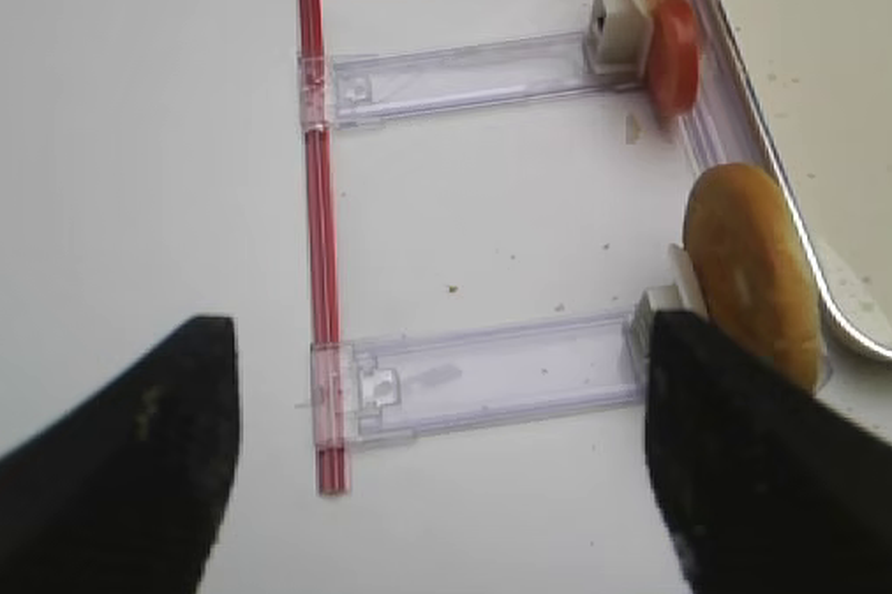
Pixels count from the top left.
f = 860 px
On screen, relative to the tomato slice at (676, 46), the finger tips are lower.
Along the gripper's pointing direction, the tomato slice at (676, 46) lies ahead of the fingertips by 8.9 inches.
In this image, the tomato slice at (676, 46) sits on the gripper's right.
